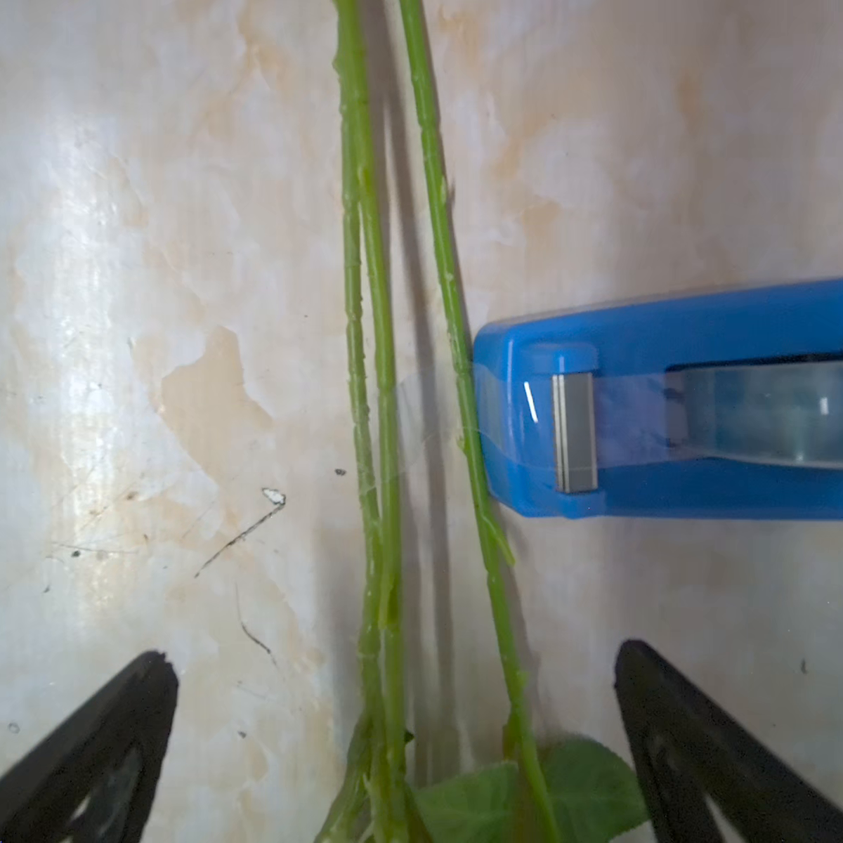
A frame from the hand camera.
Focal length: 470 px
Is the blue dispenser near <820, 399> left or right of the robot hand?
right
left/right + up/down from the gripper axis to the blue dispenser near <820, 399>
8.7 cm to the right, 4.6 cm up
